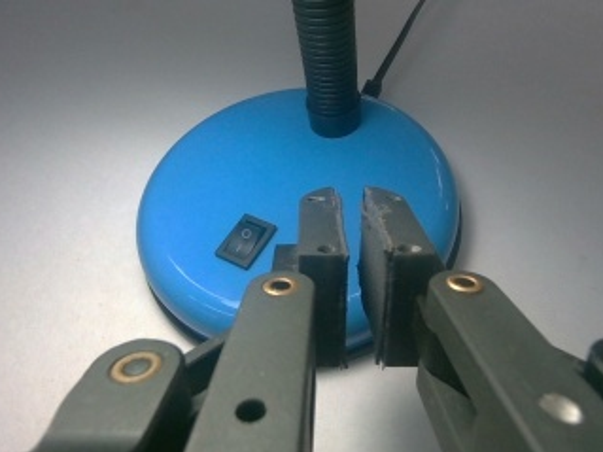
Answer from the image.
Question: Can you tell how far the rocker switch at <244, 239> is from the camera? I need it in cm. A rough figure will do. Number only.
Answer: 16

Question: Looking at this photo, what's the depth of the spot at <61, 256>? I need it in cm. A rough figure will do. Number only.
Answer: 20

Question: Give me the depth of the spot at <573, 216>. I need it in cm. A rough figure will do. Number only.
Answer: 17

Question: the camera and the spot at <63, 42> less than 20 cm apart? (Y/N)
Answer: N

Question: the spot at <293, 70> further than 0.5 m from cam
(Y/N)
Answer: N

